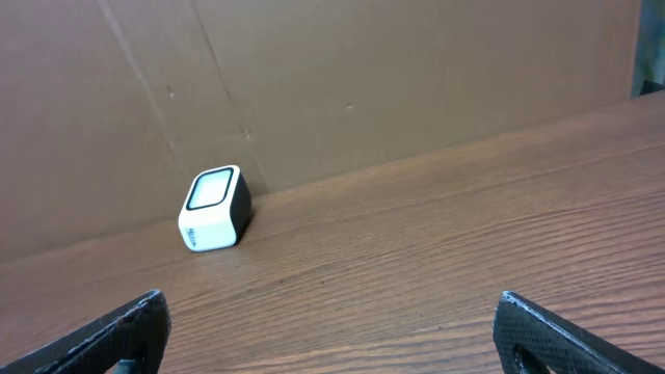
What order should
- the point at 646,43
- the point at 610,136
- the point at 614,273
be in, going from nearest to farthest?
the point at 614,273, the point at 610,136, the point at 646,43

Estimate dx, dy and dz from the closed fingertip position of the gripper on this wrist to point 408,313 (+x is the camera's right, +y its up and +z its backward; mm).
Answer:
(74, -84, -218)

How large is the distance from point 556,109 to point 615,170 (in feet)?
0.701

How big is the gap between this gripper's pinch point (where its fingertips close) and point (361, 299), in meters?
0.264

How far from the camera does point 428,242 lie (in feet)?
1.290

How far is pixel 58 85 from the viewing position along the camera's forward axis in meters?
0.590

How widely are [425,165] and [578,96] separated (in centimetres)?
29.2

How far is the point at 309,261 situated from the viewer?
42.8 cm

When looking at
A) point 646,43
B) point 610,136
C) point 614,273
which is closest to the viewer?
point 614,273

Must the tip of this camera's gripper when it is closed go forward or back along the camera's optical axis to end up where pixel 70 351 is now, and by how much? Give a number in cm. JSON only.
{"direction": "back", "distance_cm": 3.4}

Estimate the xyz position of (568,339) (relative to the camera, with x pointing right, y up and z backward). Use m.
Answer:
(0.048, -0.031, -0.066)

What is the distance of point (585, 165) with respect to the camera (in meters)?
0.437

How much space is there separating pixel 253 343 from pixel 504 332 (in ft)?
0.979

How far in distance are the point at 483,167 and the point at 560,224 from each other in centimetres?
16.7

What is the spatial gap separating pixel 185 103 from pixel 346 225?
36.6 centimetres

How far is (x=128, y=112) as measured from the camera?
60.7 cm

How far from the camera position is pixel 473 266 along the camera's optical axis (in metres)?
0.340

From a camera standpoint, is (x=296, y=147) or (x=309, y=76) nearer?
(x=309, y=76)

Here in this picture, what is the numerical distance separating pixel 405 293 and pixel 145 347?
288 mm

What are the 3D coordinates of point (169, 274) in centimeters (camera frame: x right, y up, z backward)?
(-23.5, -13.2, -49.5)

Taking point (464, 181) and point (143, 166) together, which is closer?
point (464, 181)

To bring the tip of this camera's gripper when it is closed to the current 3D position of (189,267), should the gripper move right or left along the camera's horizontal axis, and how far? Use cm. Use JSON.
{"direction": "left", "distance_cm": 20.7}

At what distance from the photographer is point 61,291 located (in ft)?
1.788

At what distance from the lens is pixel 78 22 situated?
21.45 inches

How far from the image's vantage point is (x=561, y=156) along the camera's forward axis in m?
0.473

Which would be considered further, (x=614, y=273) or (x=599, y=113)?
(x=599, y=113)

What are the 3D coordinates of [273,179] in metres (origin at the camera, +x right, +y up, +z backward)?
(-0.107, 0.012, -0.654)
